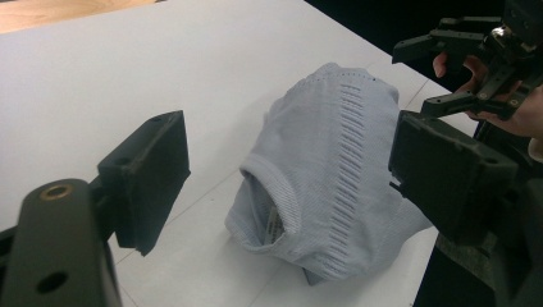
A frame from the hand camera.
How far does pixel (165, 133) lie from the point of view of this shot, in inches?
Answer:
Around 3.4 inches.
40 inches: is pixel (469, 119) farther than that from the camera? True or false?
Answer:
False.
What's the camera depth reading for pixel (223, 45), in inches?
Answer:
The depth is 16.1 inches.
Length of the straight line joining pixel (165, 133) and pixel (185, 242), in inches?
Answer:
Straight line: 6.5 inches.
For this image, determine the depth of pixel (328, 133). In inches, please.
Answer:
The camera is 7.2 inches from pixel (328, 133).
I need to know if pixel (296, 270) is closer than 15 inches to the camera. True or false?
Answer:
True.
